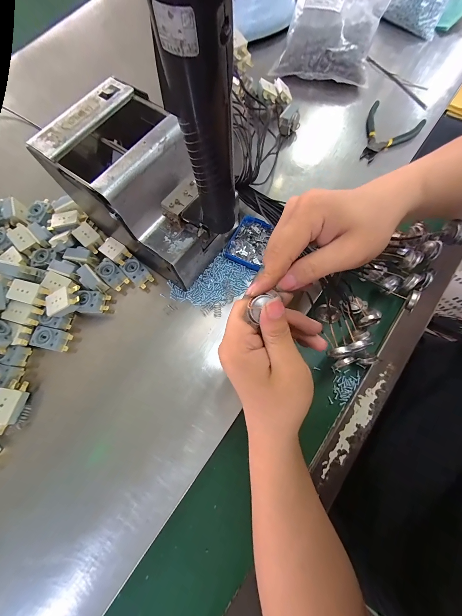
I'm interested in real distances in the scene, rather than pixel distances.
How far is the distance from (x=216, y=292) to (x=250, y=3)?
1.930ft

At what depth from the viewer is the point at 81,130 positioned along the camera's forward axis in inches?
9.70

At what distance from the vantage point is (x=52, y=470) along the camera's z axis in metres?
0.299

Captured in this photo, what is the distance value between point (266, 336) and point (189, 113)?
156mm

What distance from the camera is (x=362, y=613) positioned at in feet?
0.631

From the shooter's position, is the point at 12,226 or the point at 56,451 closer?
the point at 56,451

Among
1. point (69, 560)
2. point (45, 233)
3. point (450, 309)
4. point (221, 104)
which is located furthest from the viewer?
point (450, 309)

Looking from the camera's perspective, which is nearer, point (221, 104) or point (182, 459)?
point (221, 104)

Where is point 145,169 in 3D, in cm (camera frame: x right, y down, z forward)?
(-8.3, -13.4, 23.5)

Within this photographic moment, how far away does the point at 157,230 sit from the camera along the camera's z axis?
0.917 ft

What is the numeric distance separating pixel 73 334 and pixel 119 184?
0.736 feet

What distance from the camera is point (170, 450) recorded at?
275 millimetres

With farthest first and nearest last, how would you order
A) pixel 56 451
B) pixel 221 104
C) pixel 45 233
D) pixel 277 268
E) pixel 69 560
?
1. pixel 45 233
2. pixel 56 451
3. pixel 69 560
4. pixel 277 268
5. pixel 221 104

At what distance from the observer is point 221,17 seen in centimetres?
11.2

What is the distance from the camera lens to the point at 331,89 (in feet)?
1.495

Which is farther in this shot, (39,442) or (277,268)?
(39,442)

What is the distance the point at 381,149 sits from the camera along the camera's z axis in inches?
15.87

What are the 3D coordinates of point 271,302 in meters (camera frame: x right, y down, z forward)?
(0.031, -0.005, 0.184)

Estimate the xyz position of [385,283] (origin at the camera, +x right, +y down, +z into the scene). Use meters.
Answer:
(0.200, -0.031, 0.313)

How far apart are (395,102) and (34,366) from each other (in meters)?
0.748

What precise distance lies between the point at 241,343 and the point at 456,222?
10.88 inches

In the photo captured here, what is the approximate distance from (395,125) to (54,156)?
23.43 inches

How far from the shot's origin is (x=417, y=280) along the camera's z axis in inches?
11.48
